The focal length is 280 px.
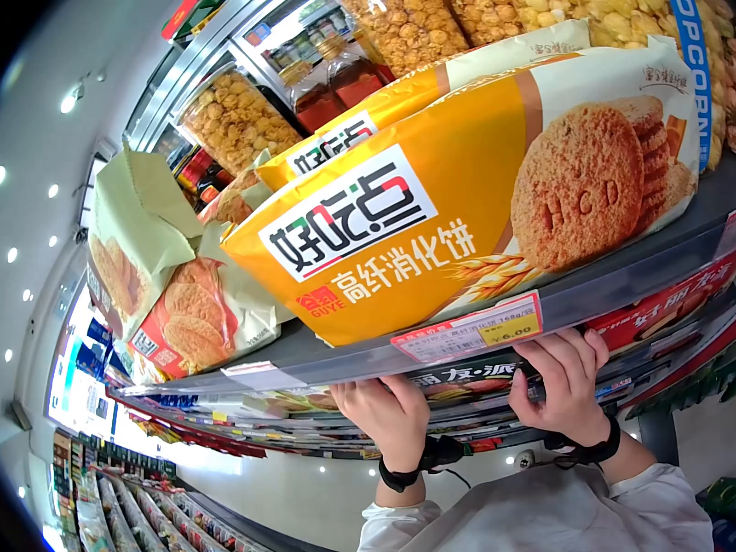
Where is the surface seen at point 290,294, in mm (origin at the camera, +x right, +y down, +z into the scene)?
(-35, 8, 123)

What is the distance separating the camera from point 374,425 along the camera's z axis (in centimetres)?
22.5

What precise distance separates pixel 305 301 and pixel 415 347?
59 millimetres

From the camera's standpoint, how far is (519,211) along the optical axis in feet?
0.282

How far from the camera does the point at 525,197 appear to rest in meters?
0.082

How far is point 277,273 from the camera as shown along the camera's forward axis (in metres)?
0.115

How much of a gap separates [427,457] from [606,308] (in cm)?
25.9

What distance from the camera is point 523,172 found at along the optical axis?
7.6cm

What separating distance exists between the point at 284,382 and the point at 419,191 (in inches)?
7.03

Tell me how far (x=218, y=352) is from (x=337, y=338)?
0.140 m

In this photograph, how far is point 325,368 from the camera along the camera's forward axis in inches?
6.89

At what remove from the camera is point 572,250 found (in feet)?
0.308

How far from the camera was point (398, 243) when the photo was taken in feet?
0.328

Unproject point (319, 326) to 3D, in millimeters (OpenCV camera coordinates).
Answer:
(-25, 26, 141)

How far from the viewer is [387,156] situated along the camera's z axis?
8.0 cm

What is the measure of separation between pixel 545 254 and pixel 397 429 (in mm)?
198

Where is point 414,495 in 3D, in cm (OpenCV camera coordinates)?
(5.7, 30.3, 30.2)
